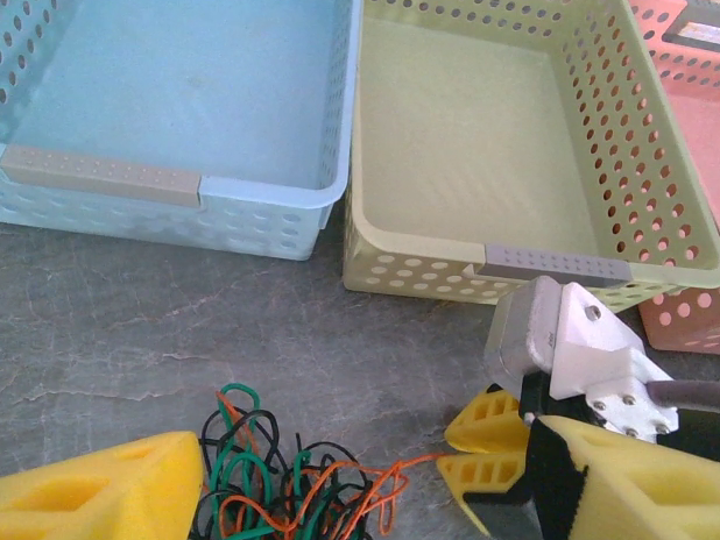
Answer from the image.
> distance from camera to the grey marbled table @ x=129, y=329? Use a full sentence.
From where the picture was taken, the grey marbled table @ x=129, y=329 is about 24.9 centimetres away.
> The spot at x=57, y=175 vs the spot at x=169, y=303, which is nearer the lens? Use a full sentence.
Looking at the spot at x=57, y=175 and the spot at x=169, y=303, what sits nearer the lens is the spot at x=57, y=175.
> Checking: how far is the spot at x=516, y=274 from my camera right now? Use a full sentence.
The range from the camera to the spot at x=516, y=274 is 22.8 centimetres.
